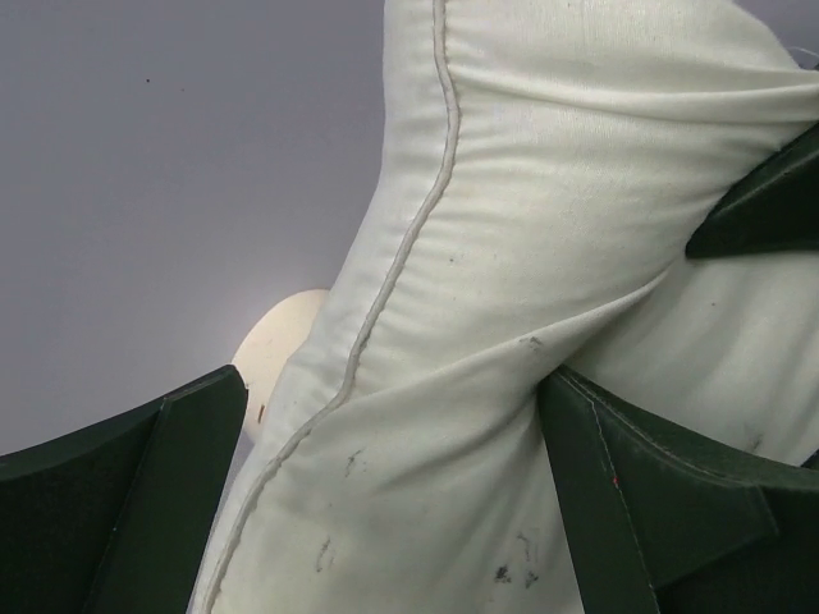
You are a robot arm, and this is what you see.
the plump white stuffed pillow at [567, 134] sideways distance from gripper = Right by 42 mm.
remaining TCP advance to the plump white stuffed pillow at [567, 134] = 22 mm.
